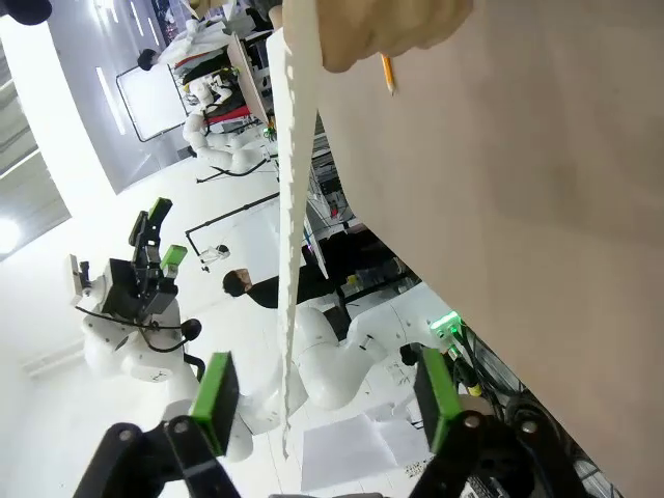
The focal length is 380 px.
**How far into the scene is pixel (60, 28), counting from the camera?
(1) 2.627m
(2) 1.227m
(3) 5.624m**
1

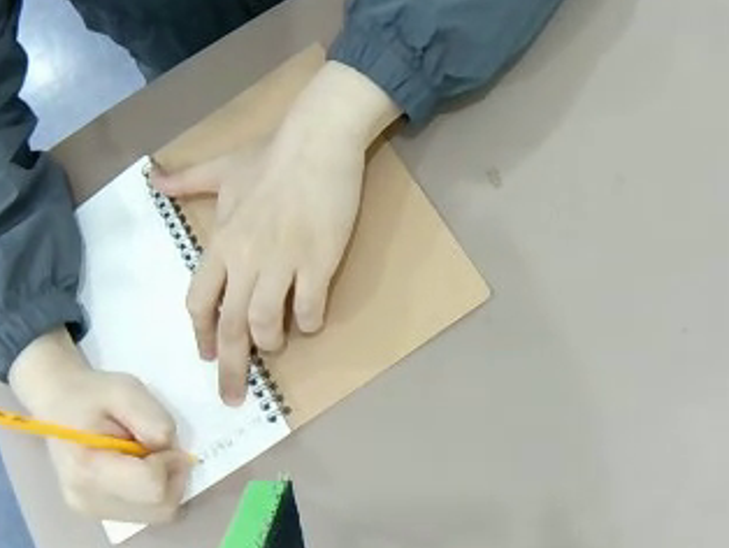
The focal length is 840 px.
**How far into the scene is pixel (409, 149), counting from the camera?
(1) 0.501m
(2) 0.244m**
1

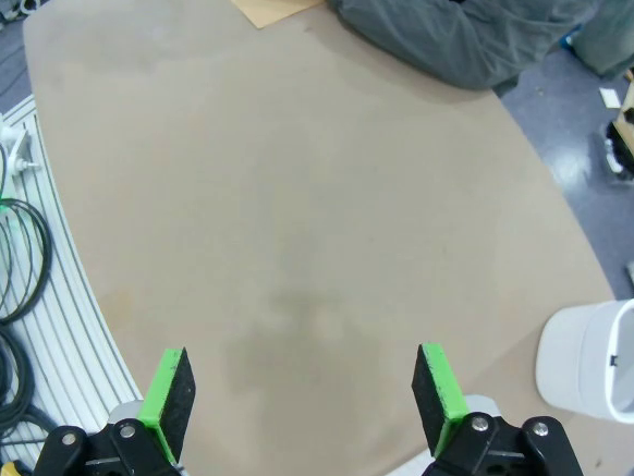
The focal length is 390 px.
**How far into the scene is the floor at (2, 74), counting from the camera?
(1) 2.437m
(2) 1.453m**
2

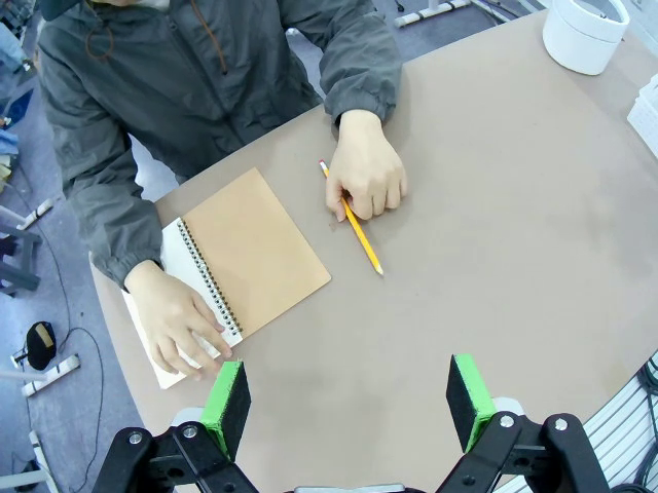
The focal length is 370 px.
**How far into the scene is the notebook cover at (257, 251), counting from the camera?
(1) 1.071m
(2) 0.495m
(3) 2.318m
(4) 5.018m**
2

